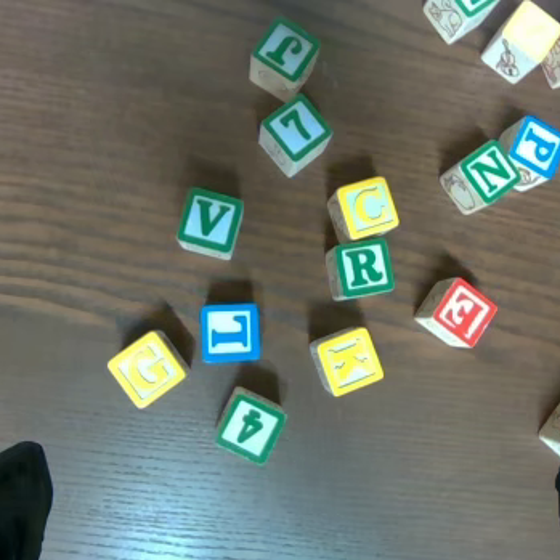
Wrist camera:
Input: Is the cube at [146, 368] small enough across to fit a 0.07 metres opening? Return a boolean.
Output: true
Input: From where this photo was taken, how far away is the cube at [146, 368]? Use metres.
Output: The depth is 0.27 metres.
